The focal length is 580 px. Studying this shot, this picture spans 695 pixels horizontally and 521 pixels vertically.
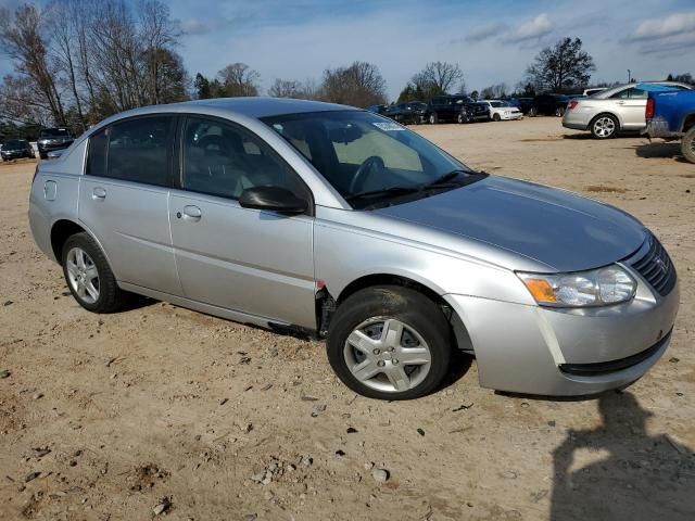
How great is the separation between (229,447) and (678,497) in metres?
2.04

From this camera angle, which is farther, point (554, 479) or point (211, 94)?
point (211, 94)

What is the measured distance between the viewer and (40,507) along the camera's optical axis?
8.42 ft

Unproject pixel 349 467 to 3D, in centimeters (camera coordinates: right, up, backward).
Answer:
(1, -98, -275)

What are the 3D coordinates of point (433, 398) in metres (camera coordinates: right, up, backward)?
(0.48, -0.78, -3.25)

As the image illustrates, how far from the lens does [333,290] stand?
3230 mm

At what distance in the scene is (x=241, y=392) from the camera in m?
3.45

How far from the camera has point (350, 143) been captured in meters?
3.85

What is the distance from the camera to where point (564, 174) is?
425 inches

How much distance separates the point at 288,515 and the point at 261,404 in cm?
93

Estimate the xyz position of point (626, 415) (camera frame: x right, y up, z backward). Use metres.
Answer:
(1.43, -0.80, -2.99)

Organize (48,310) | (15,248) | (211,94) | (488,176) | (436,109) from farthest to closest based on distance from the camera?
(211,94) > (436,109) > (15,248) > (48,310) > (488,176)

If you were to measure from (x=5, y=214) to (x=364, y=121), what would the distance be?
866 centimetres

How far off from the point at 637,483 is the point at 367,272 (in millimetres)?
1561

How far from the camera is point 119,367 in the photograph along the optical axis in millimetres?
3844

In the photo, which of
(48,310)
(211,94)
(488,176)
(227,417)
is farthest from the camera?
(211,94)

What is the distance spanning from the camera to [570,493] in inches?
97.8

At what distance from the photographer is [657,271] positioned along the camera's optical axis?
303cm

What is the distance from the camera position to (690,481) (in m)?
2.49

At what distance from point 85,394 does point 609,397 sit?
3038 mm

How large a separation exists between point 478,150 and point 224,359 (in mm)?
13927

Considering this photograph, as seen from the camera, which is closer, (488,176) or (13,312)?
(488,176)

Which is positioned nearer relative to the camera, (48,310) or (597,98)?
(48,310)
